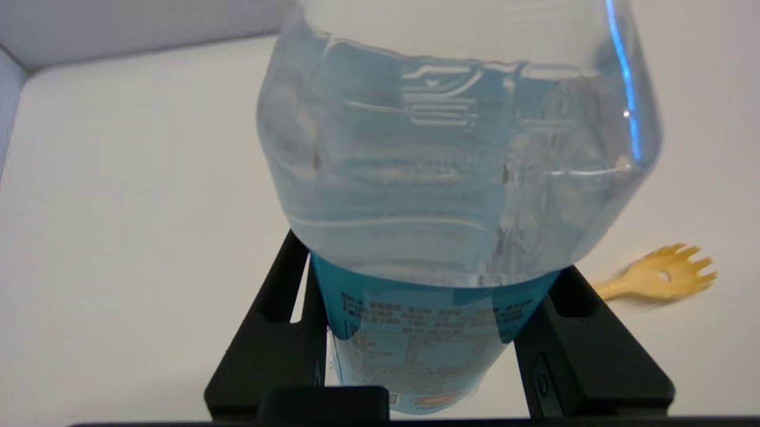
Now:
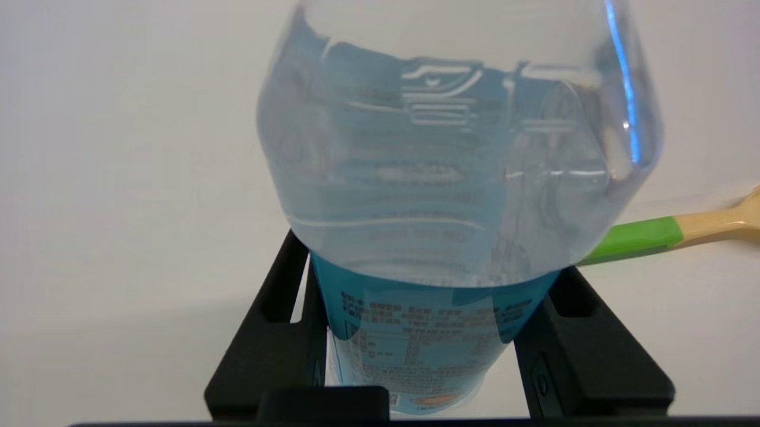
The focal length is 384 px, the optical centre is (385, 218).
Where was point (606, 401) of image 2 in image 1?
on the gripper
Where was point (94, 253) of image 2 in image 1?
[141, 343]
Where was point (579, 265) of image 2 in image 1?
hidden
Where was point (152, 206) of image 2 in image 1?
[181, 301]
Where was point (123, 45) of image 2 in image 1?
[140, 157]
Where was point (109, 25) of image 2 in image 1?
[127, 138]
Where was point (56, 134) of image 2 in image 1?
[97, 244]
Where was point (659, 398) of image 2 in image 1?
on the gripper
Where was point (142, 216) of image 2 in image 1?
[174, 309]
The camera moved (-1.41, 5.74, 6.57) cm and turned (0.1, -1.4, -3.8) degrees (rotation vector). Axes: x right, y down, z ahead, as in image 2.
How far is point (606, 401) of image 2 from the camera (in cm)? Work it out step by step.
Same point in image 1: it moves with the camera, so can't triangulate
Depth ≈ 6.8 cm
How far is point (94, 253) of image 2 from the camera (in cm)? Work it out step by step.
Same point in image 1: (141, 343)
Lens distortion: small
Without the rotation = (141, 343) rotated by (-0.1, 1.4, 3.8) degrees = (146, 326)
Parallax in y = 326 - 253 = 73 px
Pixels from centre = 326 - 218 = 108 px
Depth = (focal length * move down - pixels from centre * move ahead) / parallax = (384 * 5.74 - 108 * 6.57) / 73 = (2204.16 - 709.56) / 73 = 1494.6 / 73 = 20.5 cm
